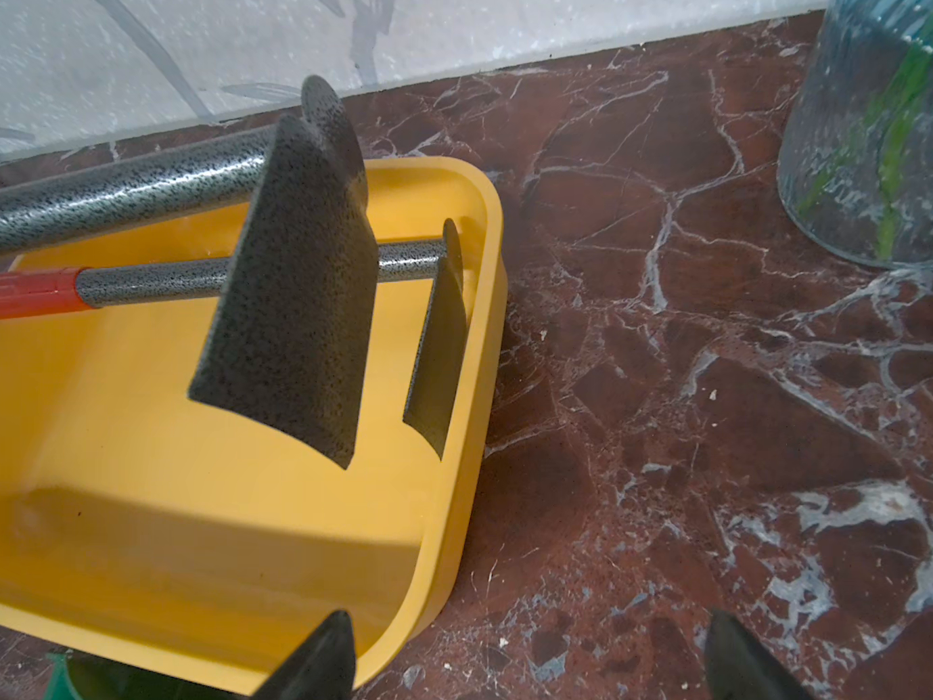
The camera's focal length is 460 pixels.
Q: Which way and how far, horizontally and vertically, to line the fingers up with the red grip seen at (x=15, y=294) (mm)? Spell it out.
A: left three hundred ten millimetres, then up three millimetres
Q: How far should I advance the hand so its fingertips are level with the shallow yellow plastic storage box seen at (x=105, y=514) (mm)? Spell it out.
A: one hundred sixty-six millimetres
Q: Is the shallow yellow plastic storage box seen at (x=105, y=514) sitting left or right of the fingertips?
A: left
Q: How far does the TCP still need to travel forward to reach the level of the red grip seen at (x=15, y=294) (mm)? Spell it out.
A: one hundred ninety-nine millimetres
